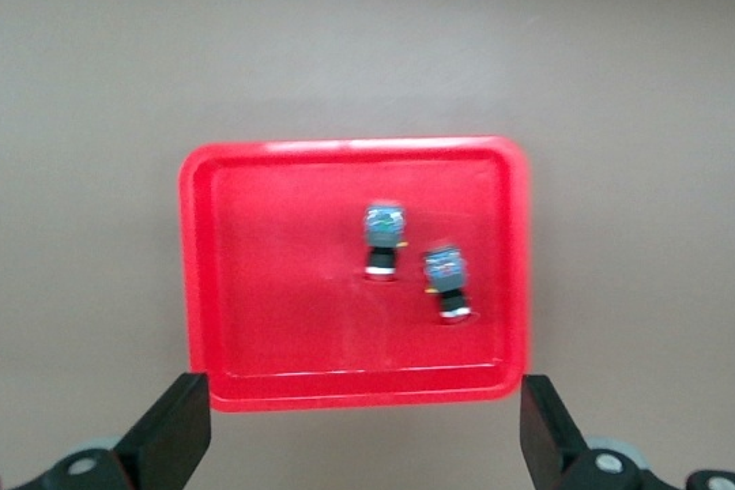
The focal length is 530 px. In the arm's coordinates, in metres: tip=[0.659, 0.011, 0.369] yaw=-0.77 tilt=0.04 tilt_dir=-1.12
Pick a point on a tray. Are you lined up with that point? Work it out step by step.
Tray: pixel (291, 330)
Spot straight below the gripper: (377, 212)
Error right in the picture: about -0.093 m
Error up in the picture: about -0.124 m
Picture right, in the arm's axes = (cos(yaw), sin(yaw)) = (cos(-0.77), sin(-0.77)) = (0.718, -0.696)
Picture up, in the arm's axes = (-sin(yaw), cos(yaw)) = (0.696, 0.718)
Move = error right * picture right + error up * picture up = -0.093 * (0.718, -0.696) + (-0.124) * (0.696, 0.718) = (-0.153, -0.024) m
New position = tip + move = (0.659, 0.011) + (-0.153, -0.024) = (0.506, -0.013) m
Distance to move = sqrt((-0.153)^2 + (-0.024)^2) = 0.155 m
Lined up (within 0.02 m)? 0.155 >= 0.02, so no
